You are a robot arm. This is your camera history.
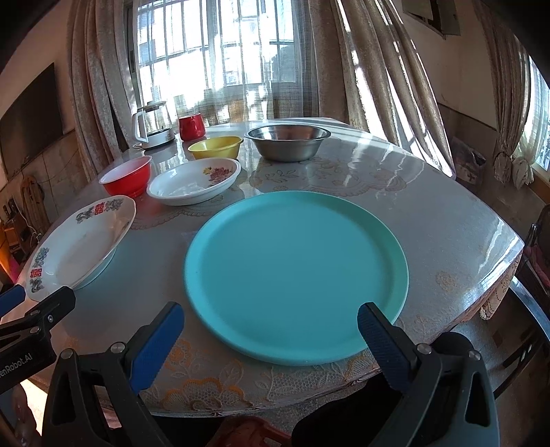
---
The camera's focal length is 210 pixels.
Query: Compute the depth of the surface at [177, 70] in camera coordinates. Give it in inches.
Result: 31.6 inches
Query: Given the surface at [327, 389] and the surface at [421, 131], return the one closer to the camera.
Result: The surface at [327, 389]
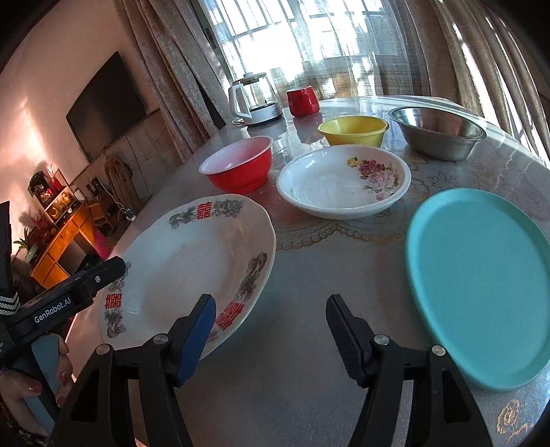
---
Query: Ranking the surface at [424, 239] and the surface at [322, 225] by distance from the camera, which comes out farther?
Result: The surface at [322, 225]
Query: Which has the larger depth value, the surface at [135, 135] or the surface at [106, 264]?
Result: The surface at [135, 135]
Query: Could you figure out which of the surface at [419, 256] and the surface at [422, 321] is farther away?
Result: The surface at [419, 256]
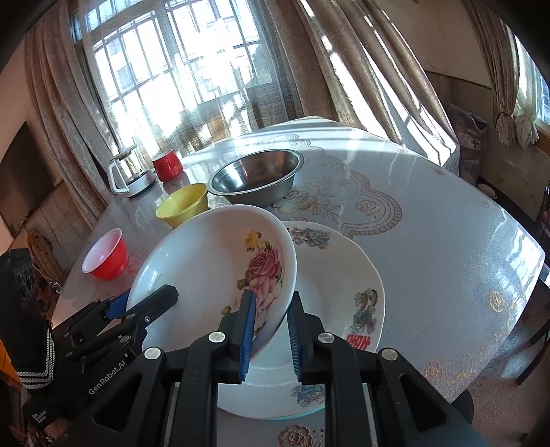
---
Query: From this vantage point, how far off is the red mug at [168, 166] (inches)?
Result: 22.3 inches
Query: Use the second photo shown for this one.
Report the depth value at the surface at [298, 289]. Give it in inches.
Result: 6.2 inches
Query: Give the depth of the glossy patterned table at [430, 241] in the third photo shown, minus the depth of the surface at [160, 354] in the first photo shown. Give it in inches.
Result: 5.3 inches
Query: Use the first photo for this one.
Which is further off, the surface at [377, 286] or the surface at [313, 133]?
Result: The surface at [313, 133]
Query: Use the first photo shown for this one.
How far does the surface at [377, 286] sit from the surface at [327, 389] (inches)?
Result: 3.7 inches
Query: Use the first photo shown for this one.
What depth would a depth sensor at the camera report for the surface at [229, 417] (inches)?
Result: 3.7 inches
